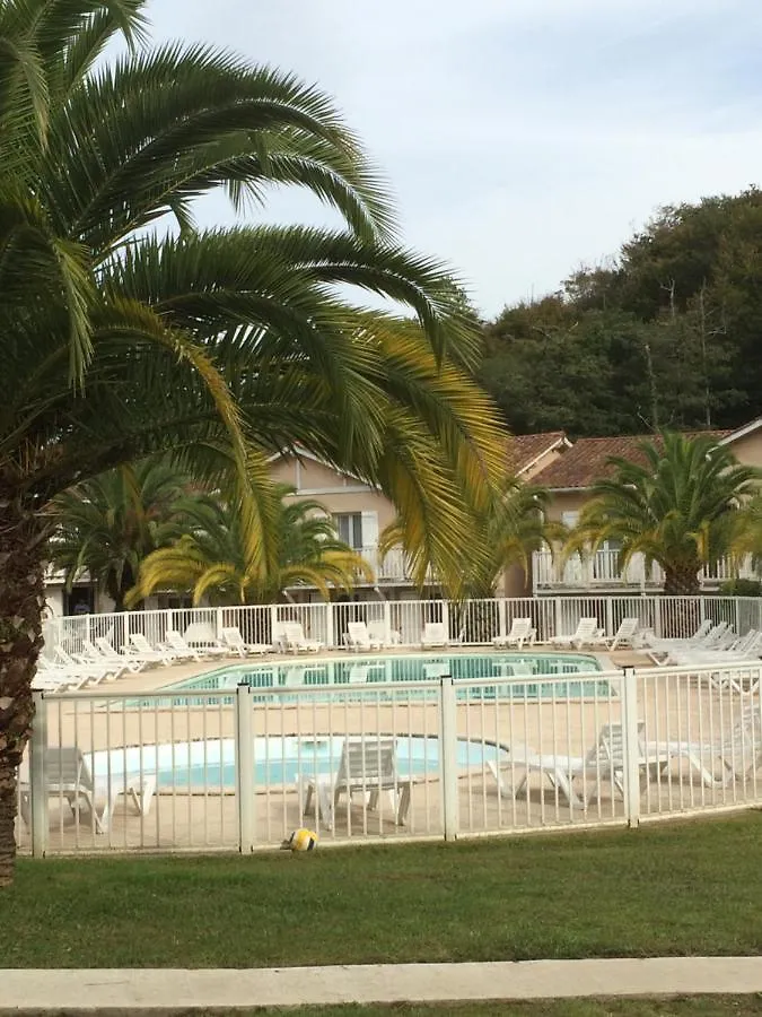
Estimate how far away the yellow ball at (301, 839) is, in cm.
969.5
